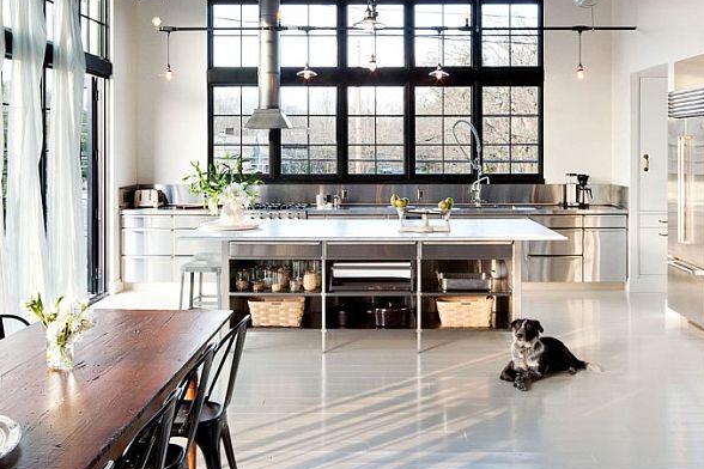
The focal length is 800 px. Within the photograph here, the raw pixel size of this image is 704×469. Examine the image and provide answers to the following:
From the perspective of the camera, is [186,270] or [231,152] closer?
[186,270]

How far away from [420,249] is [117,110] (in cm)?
424

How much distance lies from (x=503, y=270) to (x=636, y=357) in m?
1.21

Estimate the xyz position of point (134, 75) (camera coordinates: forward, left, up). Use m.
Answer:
(9.28, 2.49, 1.83)

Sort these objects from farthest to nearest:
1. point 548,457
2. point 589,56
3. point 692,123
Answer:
point 589,56, point 692,123, point 548,457

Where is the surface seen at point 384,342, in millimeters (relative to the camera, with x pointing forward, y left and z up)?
(6536, -272, -879)

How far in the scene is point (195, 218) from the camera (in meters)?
8.90

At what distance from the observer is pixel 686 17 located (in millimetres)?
6955

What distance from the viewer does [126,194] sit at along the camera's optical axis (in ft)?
29.3

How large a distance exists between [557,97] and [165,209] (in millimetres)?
4636

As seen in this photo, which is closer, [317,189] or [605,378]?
[605,378]

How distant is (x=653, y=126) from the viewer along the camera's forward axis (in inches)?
339

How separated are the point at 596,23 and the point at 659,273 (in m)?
2.97

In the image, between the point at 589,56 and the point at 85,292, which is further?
the point at 589,56

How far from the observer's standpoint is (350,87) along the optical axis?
937 centimetres

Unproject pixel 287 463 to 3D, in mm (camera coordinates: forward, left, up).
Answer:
(3947, 308, -1113)

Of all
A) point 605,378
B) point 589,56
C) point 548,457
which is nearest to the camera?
point 548,457

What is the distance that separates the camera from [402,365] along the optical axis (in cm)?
580

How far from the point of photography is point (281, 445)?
4.20 m

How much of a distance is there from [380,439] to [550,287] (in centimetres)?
516

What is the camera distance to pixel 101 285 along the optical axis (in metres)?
8.61

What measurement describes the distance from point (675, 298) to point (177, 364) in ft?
17.4

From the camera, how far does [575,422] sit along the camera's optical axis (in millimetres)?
4516
